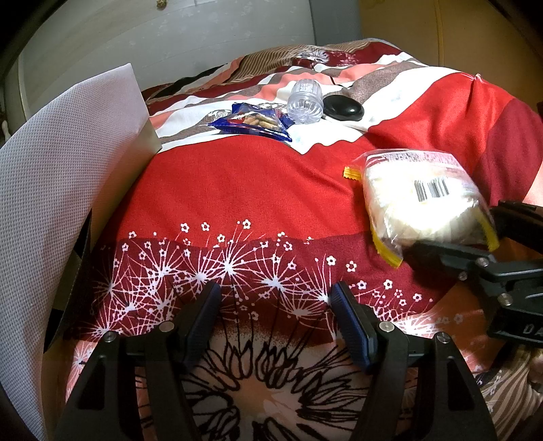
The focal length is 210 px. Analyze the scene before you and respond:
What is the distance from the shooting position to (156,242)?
114 millimetres

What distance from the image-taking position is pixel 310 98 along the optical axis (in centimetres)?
20.9

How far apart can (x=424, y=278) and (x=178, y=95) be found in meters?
0.53

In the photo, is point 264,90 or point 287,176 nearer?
point 287,176

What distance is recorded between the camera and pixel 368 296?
0.11 meters

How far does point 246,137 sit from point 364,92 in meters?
0.19

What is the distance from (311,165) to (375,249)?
0.08m

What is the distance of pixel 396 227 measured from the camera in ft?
0.34

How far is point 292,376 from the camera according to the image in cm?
8.1

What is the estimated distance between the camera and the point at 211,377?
0.262ft

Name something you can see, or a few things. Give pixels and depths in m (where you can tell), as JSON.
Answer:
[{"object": "white box", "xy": [61, 176]}, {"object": "snack packet", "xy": [253, 120], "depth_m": 0.189}]

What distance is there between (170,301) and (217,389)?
0.177 feet

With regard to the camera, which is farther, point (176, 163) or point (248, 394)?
point (176, 163)

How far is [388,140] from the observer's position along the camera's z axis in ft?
0.55

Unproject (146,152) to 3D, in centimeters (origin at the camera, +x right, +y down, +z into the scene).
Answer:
(-11.3, -6.9, 14.9)

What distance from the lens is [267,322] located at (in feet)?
0.33

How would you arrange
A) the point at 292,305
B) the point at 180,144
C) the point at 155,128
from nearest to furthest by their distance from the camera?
the point at 292,305 < the point at 180,144 < the point at 155,128

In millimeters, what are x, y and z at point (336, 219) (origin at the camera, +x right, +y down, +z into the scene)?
(41, -8, 135)
